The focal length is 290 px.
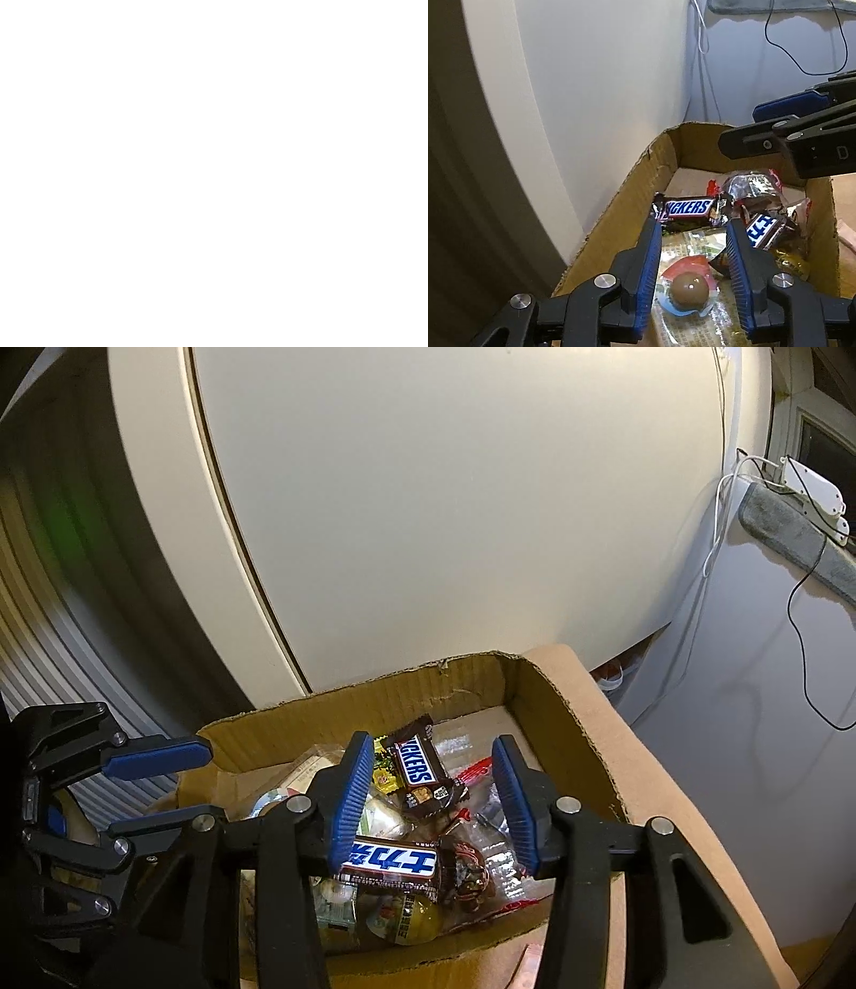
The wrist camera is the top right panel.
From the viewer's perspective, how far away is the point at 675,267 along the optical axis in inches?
7.17

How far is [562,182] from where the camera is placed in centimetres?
19.9

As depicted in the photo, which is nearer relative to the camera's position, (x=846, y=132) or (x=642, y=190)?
(x=846, y=132)

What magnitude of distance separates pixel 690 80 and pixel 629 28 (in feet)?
1.588

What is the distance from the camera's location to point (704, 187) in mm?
306

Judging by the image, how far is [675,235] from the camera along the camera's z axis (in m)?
0.213

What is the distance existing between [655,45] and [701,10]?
338 millimetres

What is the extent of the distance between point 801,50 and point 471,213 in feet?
2.505

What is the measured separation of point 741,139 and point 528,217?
0.135 m

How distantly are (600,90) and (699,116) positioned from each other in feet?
2.051

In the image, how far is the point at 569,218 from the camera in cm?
19.4

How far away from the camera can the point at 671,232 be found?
0.254 meters

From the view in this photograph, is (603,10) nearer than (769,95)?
Yes

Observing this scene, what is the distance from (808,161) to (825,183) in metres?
0.155

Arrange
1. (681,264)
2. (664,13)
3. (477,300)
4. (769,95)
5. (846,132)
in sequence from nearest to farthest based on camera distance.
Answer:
(846,132), (681,264), (477,300), (664,13), (769,95)

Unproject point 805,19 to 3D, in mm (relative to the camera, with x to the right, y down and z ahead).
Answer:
(396, -388, 544)

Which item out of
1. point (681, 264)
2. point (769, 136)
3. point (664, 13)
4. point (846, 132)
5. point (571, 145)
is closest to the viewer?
point (846, 132)

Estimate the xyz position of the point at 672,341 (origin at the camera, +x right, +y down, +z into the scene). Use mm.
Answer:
(14, 104, 152)

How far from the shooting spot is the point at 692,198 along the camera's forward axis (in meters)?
0.257

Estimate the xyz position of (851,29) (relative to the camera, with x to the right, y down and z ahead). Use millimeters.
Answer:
(523, -372, 511)

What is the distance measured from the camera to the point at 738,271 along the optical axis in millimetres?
84

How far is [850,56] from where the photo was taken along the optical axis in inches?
21.88

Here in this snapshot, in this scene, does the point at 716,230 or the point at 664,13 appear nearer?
the point at 716,230
